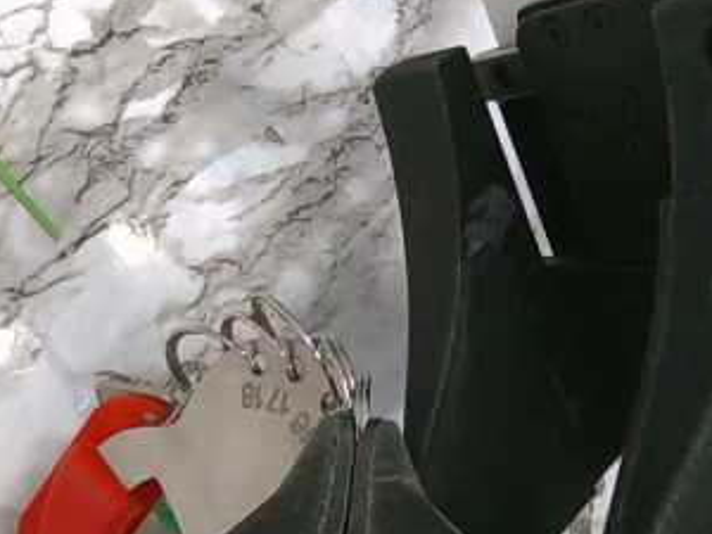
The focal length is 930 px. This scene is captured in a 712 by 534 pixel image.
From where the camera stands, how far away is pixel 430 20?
341 millimetres

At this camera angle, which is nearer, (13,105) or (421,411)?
(421,411)

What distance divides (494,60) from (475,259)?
0.040 meters

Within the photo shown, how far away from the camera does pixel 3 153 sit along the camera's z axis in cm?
23.1

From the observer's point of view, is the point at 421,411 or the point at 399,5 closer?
the point at 421,411

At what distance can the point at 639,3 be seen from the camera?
0.494ft

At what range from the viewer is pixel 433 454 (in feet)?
0.558

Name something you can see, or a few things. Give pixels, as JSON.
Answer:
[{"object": "keyring", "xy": [74, 506]}]

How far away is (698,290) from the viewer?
13.3 cm

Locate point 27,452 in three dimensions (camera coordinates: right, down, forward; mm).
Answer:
(-74, 42, 210)

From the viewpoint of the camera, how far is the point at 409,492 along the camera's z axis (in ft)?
0.358

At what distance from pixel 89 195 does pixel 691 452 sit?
0.166 metres

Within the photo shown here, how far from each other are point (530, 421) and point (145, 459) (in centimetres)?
7.6

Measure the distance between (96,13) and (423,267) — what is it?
5.19 inches

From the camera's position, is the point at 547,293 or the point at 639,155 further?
the point at 547,293

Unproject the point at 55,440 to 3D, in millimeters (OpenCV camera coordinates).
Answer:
(-69, 40, 214)

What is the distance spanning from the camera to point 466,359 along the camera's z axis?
175 millimetres

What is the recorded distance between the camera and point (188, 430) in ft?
0.558
